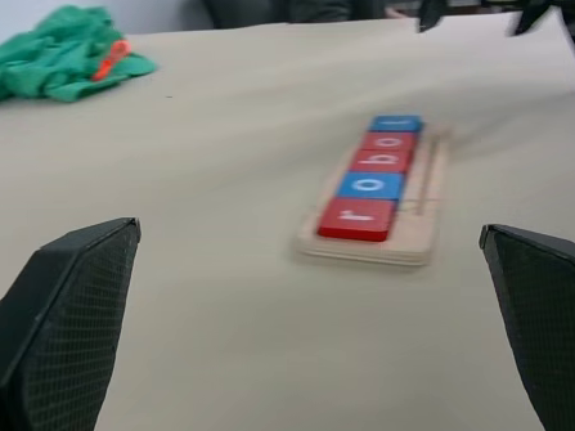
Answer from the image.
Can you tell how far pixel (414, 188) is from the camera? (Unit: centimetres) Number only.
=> 25
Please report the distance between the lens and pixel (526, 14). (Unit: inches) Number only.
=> 13
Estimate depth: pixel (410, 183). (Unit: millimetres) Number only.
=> 253
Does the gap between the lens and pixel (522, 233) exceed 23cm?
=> Nope.
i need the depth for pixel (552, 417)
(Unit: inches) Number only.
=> 3
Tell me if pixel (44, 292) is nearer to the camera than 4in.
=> Yep.
